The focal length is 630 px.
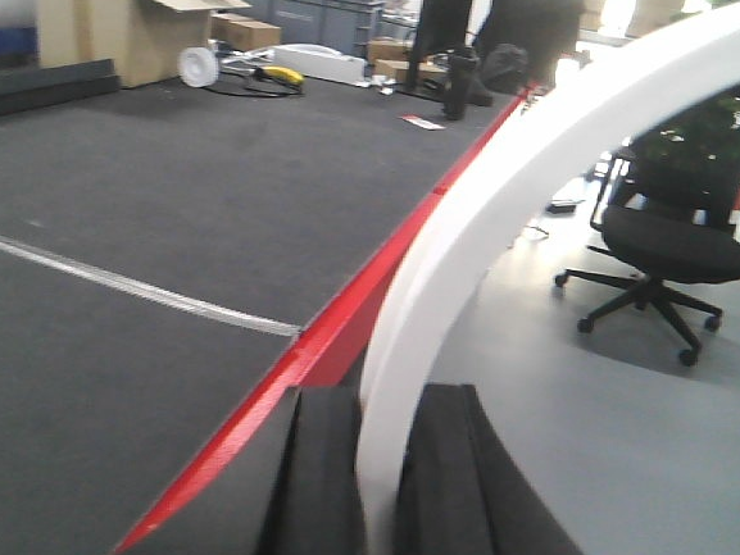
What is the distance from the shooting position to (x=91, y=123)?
1322 mm

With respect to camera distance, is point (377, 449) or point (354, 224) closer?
point (377, 449)

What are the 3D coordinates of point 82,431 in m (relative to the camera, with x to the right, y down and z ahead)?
(-0.240, 0.128, 0.539)

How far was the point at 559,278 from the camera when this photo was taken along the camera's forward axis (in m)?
2.671

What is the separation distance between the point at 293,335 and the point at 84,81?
103.5 centimetres

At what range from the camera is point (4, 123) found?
124.0 centimetres

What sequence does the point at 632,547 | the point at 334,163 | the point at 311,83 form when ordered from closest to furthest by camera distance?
the point at 334,163, the point at 632,547, the point at 311,83

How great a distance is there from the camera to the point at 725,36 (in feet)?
0.256

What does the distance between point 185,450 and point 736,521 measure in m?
1.661

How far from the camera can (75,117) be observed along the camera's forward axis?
1.349 m

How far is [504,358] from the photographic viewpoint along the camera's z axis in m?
2.170

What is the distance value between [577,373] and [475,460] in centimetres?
219.0

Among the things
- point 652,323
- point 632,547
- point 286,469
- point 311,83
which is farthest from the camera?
point 652,323

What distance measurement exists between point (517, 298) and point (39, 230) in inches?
77.91

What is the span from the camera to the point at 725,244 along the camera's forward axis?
7.220 ft

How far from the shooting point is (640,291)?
243.0 centimetres

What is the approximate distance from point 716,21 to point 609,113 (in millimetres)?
17

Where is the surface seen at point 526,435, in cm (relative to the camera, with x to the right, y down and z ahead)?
(44.7, 45.1, 184.9)

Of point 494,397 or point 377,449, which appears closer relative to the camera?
point 377,449

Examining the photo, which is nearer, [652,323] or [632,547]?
[632,547]

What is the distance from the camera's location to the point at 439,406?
0.104m

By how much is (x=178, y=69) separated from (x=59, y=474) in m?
1.471

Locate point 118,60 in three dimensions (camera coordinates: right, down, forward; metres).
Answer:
(-0.594, -0.513, 1.483)
